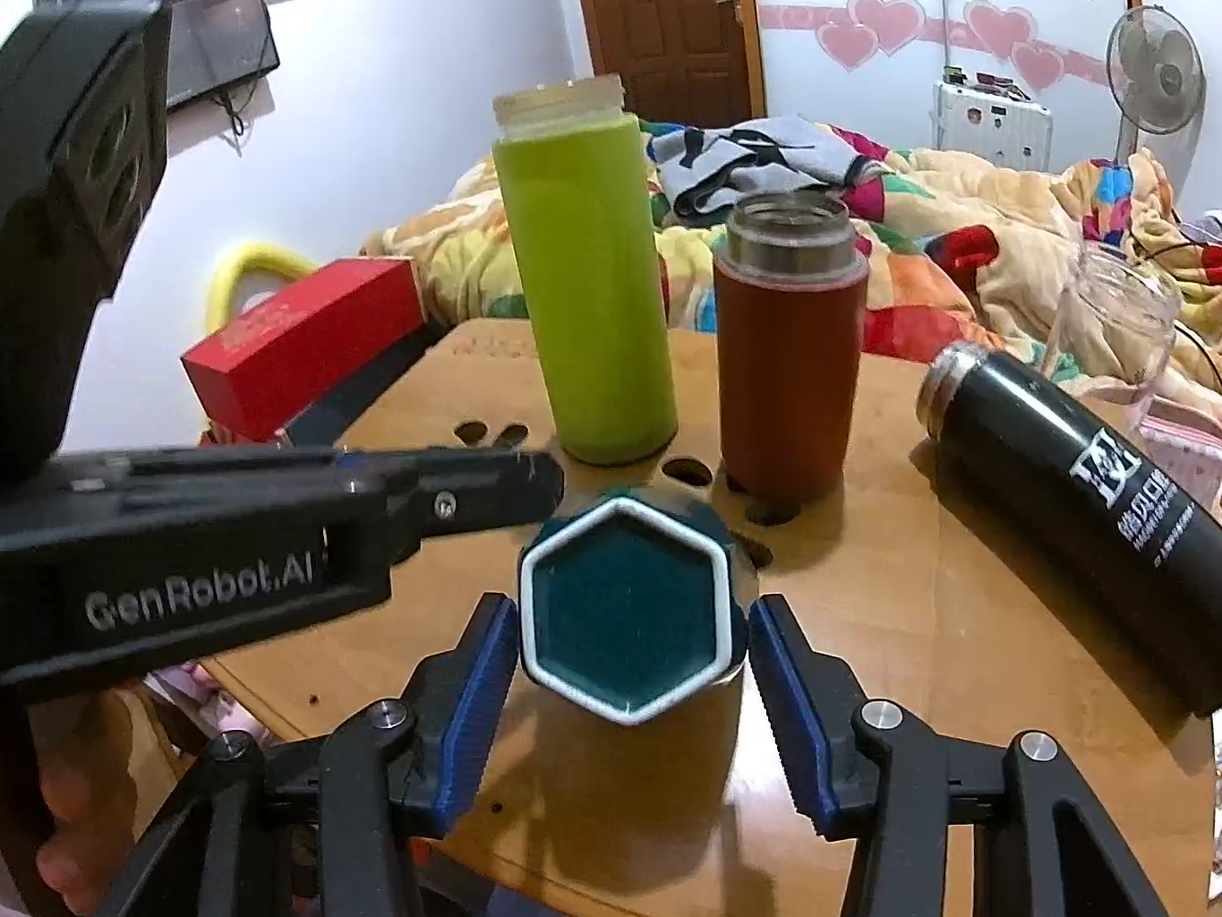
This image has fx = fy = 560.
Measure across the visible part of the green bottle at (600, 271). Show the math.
Physical size ≈ 5.8 cm
Opposite edges: (523, 287), (656, 260)
Apparent size = √((656 − 523)² + (287 − 260)²) = 136 px
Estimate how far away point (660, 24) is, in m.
2.045
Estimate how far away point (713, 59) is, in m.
2.102
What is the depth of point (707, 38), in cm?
203.1
